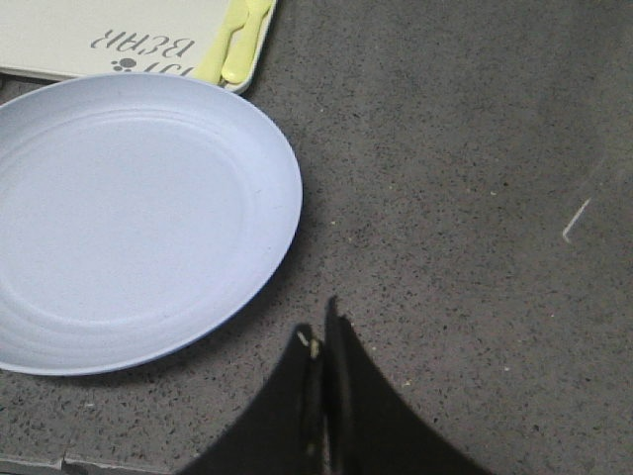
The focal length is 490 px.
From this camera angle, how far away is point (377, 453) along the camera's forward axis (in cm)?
6.5

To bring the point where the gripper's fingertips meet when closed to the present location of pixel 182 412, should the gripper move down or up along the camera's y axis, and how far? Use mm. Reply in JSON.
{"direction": "down", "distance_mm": 61}

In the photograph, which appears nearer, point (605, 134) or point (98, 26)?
point (605, 134)

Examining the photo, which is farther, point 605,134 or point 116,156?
point 605,134

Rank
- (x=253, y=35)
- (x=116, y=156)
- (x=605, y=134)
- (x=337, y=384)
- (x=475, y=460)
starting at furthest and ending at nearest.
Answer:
1. (x=253, y=35)
2. (x=605, y=134)
3. (x=116, y=156)
4. (x=475, y=460)
5. (x=337, y=384)

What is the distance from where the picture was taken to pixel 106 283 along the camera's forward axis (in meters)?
0.284

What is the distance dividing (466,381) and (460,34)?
340 mm

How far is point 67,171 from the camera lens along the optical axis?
13.15 inches

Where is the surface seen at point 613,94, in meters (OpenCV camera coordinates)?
(0.260, -0.114, 0.425)

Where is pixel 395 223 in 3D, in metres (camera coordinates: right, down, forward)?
(0.055, -0.002, 0.326)

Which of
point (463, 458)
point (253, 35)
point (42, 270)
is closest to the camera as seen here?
point (463, 458)

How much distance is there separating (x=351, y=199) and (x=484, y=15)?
28.4cm

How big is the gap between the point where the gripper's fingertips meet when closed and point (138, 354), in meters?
0.159

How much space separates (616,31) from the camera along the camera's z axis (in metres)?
0.488

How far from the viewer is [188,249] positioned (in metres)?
0.300

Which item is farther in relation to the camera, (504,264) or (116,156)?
(116,156)

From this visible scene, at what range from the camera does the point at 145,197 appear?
32.4 centimetres

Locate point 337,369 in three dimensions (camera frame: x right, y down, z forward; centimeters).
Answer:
(0.4, 2.6, 9.0)

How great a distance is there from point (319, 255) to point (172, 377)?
111 millimetres

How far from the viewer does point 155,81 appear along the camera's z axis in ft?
1.161

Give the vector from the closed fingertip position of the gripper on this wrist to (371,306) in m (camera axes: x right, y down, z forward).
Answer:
(0.031, 0.015, 0.171)

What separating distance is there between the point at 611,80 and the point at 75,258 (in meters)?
0.457

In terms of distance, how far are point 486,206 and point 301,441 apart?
301 mm

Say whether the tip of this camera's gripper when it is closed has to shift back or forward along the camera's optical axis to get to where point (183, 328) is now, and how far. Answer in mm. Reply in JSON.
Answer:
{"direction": "forward", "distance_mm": 146}

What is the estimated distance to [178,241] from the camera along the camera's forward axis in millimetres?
304

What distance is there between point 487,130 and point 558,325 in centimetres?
16.7

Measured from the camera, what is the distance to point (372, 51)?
44.1 centimetres
